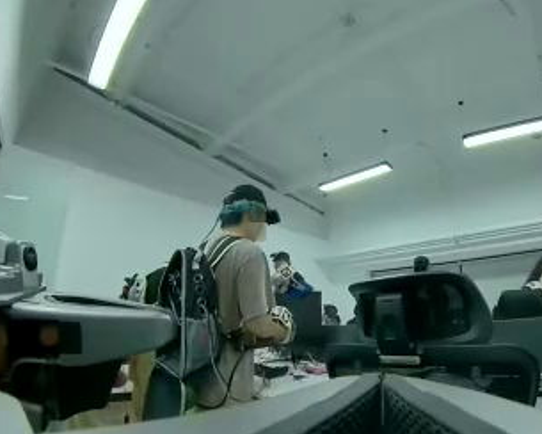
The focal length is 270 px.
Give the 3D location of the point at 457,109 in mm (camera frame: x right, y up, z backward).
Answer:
(2142, 1401, -2628)

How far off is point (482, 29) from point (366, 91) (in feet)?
4.633

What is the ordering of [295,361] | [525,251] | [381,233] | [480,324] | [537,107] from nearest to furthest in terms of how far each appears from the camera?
[480,324], [295,361], [537,107], [525,251], [381,233]

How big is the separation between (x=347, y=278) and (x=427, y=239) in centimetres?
182.0

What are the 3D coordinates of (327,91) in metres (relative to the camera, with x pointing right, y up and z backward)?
(0.577, 1.465, -2.990)

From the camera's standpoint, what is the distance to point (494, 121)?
8.401 ft

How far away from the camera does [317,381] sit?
3.738 ft

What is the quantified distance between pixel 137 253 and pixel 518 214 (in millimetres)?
5060

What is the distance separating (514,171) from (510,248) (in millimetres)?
1156

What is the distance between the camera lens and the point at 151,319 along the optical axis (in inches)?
6.96

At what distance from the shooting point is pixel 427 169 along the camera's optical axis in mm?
3800

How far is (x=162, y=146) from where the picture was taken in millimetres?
4070

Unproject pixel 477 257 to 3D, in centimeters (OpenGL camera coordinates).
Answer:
(298.1, -57.9, -313.2)

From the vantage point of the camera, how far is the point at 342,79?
2775mm

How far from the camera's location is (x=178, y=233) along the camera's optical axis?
12.742ft

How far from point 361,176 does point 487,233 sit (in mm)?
1961

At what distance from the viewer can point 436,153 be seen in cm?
346.5

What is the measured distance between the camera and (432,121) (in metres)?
2.945

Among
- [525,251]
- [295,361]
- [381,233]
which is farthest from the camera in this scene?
[381,233]

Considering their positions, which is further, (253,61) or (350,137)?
(350,137)

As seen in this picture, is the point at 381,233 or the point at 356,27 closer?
the point at 356,27

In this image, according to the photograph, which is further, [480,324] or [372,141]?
[372,141]

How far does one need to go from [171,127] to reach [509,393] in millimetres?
4569
